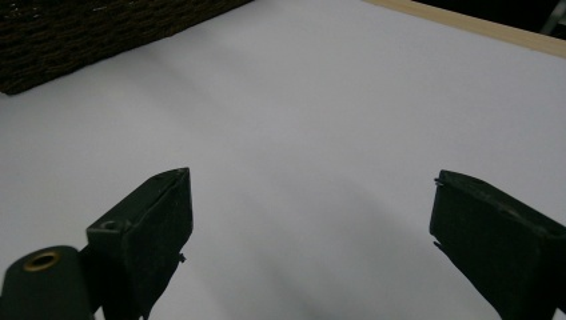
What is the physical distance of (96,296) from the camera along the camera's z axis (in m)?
0.06

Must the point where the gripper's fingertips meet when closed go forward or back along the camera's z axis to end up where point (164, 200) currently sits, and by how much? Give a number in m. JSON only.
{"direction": "back", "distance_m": 0.037}

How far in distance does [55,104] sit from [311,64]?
27.3 centimetres

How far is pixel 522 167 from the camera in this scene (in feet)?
0.70

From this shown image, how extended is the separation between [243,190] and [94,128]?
0.17m

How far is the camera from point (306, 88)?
11.40 inches

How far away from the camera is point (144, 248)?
0.220ft

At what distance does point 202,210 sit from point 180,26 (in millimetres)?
290

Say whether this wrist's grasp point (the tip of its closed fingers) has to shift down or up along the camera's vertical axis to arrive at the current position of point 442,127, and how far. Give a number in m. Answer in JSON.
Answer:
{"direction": "up", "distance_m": 0.037}

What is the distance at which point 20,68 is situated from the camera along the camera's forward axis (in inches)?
12.00

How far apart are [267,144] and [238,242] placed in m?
0.09

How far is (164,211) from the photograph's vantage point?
75 millimetres

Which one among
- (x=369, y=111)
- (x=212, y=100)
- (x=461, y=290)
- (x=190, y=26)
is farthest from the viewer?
(x=190, y=26)

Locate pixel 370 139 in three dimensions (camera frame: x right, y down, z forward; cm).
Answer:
(7.4, -1.8, 24.1)

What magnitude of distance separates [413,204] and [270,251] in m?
0.10

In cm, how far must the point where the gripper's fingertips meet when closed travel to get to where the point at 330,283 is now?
8.7

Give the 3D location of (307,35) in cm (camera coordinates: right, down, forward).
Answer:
(3.2, -15.7, 36.0)

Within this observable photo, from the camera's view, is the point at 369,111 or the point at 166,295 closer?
the point at 166,295

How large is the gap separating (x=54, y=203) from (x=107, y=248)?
0.683 ft

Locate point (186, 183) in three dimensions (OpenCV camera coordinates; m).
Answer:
(-0.029, 0.007, 0.087)

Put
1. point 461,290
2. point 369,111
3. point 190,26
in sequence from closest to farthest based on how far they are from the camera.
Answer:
point 461,290 < point 369,111 < point 190,26

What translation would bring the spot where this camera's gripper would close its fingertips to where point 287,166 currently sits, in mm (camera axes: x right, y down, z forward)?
(-4, -4, 115)

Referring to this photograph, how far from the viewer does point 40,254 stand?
6.1 cm

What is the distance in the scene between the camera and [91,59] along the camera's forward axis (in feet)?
1.12

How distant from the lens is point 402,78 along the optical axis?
0.961 ft

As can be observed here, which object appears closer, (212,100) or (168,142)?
(168,142)

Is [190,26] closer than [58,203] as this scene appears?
No
